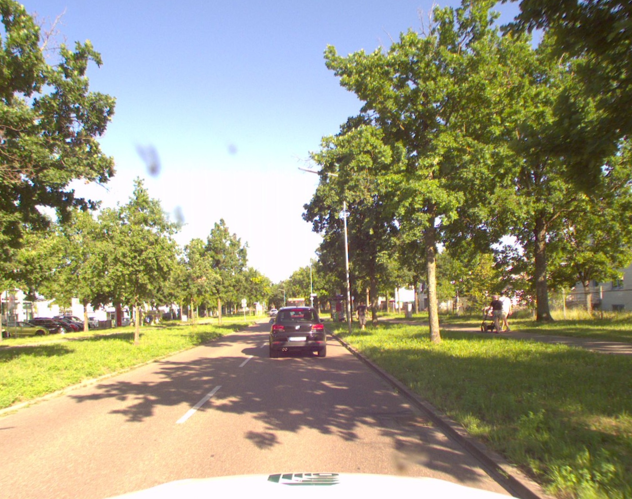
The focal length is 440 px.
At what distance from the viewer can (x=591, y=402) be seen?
579 cm

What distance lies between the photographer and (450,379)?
24.2 feet

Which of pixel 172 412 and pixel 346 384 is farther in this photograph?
pixel 346 384

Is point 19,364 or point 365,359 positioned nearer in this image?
point 365,359

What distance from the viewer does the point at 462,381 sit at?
7.35 meters

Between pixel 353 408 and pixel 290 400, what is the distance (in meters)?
1.13

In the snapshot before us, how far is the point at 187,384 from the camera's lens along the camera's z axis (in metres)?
9.04

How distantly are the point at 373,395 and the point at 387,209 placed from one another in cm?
765

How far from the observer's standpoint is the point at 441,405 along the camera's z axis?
6.08 metres

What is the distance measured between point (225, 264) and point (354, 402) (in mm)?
37325

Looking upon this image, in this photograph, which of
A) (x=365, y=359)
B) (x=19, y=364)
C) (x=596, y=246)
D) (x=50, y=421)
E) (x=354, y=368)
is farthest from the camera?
(x=596, y=246)

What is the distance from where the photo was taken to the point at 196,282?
3317 cm

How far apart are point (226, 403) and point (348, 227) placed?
18.5 metres

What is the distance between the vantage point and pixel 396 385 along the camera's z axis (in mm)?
8183

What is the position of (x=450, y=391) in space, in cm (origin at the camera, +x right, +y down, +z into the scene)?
(209, 219, 666)

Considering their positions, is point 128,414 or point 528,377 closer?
point 128,414

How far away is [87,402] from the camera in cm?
761

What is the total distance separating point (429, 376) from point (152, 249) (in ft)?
58.1

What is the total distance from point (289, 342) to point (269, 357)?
4.14ft

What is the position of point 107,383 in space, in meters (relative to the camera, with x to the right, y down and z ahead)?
(-5.00, 3.15, 9.86)

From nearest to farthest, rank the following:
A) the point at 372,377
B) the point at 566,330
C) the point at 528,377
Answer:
the point at 528,377
the point at 372,377
the point at 566,330

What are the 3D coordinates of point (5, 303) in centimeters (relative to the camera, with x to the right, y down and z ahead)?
(-2369, 409, 3185)

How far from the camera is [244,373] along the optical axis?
33.6ft
